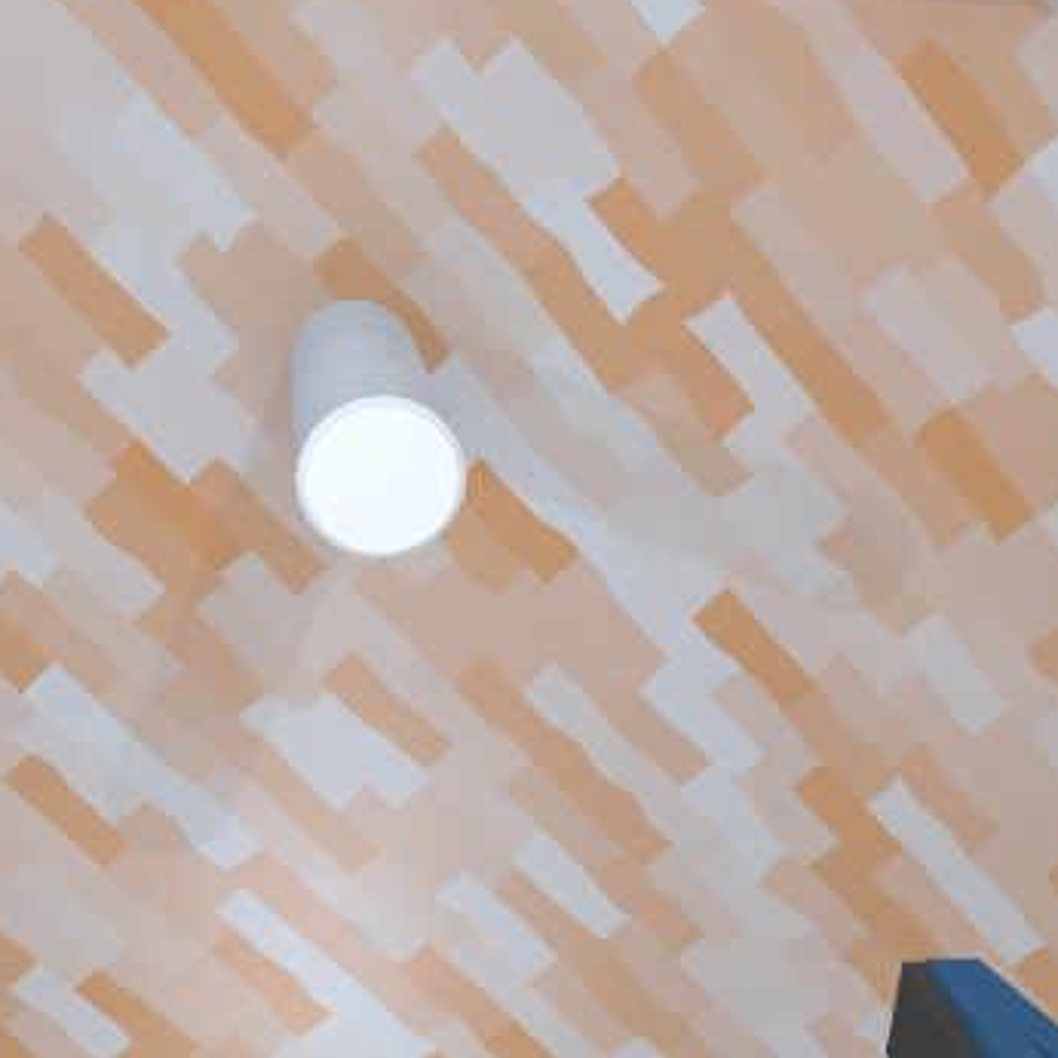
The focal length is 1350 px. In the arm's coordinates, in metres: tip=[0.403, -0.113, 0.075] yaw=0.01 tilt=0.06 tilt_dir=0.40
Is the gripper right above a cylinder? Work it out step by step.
Cylinder: pixel (372, 433)
Where the gripper would land: (310, 495)
Error right in the image ~ 0.010 m
Error up in the image ~ 0.010 m
Image right, in the arm's axes = (cos(yaw), sin(yaw)) = (cos(0.01), sin(0.01)) = (1.000, 0.010)
Image up, in the arm's axes = (-sin(yaw), cos(yaw)) = (-0.010, 1.000)
Move = error right * image right + error up * image up = 0.010 * (1.000, 0.010) + 0.010 * (-0.010, 1.000) = (0.010, 0.010) m
Target = tip + move = (0.403, -0.113) + (0.010, 0.010) = (0.413, -0.103) m
Distance to move = sqrt(0.010**2 + 0.010**2) = 0.014 m
Lined up (within 0.02 m)? 0.014 < 0.02, so yes
